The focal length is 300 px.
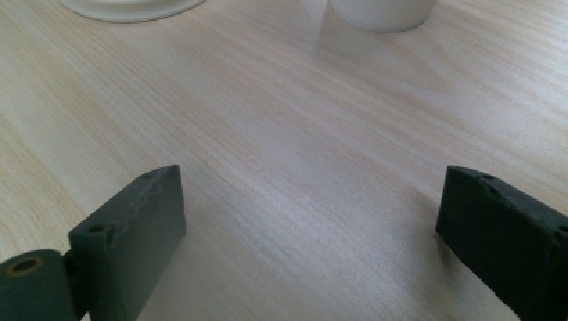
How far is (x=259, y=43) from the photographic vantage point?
0.152 metres

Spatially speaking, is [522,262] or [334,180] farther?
[334,180]

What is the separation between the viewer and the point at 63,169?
0.383ft

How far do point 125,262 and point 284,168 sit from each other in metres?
0.069

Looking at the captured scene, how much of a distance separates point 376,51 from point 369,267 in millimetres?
104

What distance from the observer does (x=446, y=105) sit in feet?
0.440

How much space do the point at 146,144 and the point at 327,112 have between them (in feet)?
0.252

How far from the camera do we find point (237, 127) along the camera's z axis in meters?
0.127

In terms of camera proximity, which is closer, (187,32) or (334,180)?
(334,180)

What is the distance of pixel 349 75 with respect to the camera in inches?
5.60

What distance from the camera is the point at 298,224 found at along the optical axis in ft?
0.352

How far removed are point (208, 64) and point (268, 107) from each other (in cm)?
3.9

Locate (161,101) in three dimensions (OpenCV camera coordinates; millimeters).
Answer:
(-54, -26, 133)

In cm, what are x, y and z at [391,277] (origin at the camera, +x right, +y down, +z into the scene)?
(3.6, 3.9, 9.9)

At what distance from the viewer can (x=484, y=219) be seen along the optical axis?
0.074 meters

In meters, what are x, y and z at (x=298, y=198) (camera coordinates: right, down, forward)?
(0.005, 0.014, 0.112)

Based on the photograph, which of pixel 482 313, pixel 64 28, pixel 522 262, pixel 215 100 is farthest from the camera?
pixel 64 28

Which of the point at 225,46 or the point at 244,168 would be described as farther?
the point at 225,46

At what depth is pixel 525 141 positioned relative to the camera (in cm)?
12.5

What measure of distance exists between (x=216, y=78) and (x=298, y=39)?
0.154ft

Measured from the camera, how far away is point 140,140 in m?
0.123

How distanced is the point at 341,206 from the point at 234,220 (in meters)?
0.039

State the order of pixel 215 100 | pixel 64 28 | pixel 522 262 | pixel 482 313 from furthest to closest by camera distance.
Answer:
pixel 64 28, pixel 215 100, pixel 482 313, pixel 522 262
